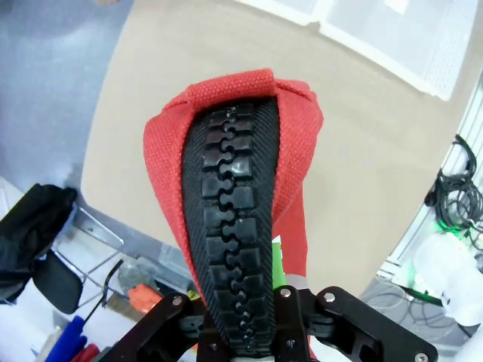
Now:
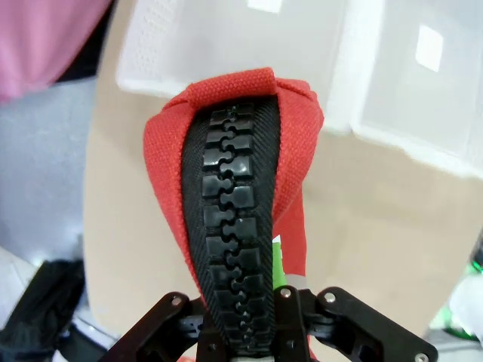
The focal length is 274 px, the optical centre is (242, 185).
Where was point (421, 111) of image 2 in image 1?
[386, 41]
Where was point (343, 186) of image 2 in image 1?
[315, 83]
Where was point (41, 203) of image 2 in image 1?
[43, 129]
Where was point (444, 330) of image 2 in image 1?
[406, 289]
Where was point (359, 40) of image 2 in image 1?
out of view
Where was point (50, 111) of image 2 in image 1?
[70, 44]
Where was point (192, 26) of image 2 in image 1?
out of view
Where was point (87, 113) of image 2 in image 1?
[105, 49]
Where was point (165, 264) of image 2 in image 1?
hidden
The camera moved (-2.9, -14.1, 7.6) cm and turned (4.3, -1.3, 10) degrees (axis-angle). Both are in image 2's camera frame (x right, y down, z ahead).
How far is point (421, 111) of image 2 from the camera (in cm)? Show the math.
Same point in image 1: (386, 41)
Lens distortion: too large to triangulate
Depth by eye ~ 27.5 cm
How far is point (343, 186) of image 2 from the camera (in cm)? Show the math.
Same point in image 1: (315, 83)
Lens distortion: too large to triangulate
Depth by eye ~ 31.1 cm
